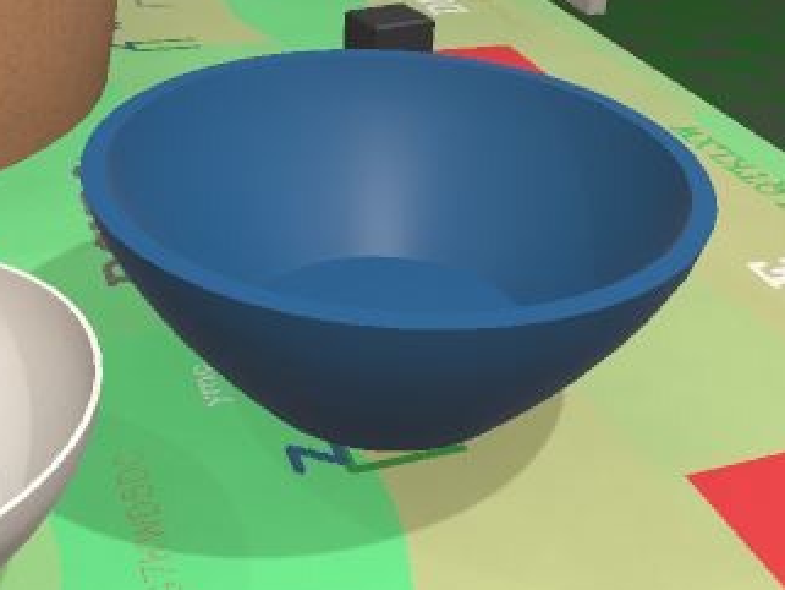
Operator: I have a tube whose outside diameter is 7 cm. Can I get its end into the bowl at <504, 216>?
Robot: yes
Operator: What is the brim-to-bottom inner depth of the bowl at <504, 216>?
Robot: 4 cm
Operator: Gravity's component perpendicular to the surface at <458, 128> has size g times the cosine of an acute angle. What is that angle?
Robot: 62 deg
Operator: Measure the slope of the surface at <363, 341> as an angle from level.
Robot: 75 deg
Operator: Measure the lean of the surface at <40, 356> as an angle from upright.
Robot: 28 deg
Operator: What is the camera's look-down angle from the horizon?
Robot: 32 deg
